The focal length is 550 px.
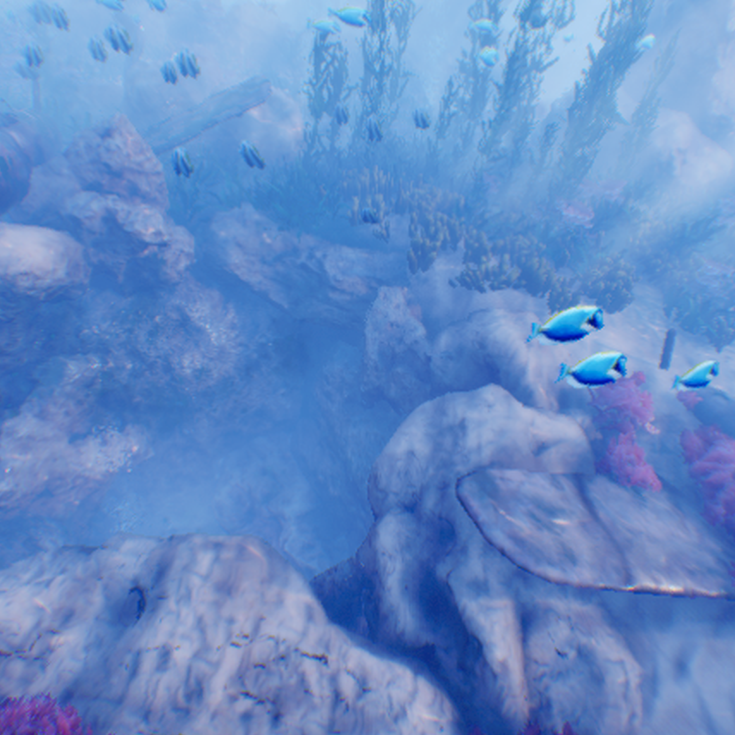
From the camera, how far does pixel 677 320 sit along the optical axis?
1329cm

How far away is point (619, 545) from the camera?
270 inches

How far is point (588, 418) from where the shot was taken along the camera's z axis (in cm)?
968

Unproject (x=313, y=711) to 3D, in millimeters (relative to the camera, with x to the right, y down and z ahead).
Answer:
(-567, 3654, 6152)

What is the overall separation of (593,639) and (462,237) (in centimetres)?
934

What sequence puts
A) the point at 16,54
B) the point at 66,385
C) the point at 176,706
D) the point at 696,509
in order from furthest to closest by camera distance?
the point at 16,54, the point at 66,385, the point at 696,509, the point at 176,706

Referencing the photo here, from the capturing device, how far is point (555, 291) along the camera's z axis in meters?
11.7

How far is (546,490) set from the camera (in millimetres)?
7387

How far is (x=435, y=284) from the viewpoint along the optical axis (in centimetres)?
1224

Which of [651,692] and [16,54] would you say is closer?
[651,692]

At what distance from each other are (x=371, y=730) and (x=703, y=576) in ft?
14.4

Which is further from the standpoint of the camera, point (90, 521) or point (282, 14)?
point (282, 14)

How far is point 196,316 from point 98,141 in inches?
165

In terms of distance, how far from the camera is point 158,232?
10846mm

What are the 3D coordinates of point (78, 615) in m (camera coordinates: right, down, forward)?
(-3.51, 2.98, 7.00)

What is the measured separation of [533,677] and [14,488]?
9.18 m

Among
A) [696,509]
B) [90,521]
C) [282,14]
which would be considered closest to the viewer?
[696,509]

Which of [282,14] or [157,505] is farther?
[282,14]

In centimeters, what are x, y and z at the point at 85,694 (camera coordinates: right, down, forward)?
(-300, 346, 620)

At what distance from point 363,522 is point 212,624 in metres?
6.66

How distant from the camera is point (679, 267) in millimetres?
14392

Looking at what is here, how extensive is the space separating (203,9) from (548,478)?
26.0 metres

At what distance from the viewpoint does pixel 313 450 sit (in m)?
14.5
